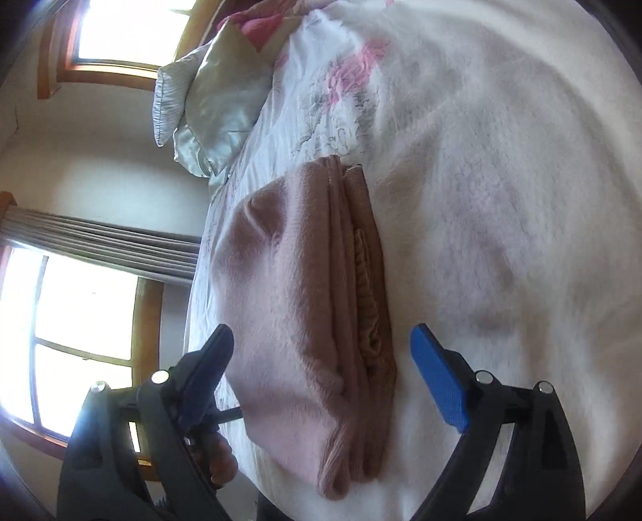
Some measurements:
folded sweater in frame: yes
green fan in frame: no
